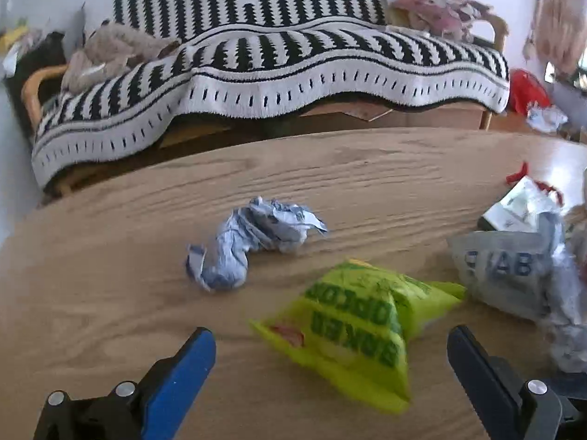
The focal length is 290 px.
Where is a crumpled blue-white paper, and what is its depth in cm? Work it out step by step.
Location: (253, 244)
Edges: (189, 276), (305, 206)
Apparent size = √((305 - 189)² + (276 - 206)²) = 135 px
Real size ≈ 8.5 cm
Depth = focal length · real size / apparent size = 290 · 8.5 / 135 = 18.3 cm
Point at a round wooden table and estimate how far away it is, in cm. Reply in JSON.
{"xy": [94, 299], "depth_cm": 16.5}
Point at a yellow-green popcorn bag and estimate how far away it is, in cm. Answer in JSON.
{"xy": [360, 318], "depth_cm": 11.0}
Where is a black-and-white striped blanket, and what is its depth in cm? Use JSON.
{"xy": [271, 62], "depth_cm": 59.9}
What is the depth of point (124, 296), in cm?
16.9
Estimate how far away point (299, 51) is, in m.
0.611
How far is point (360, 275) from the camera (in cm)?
12.7
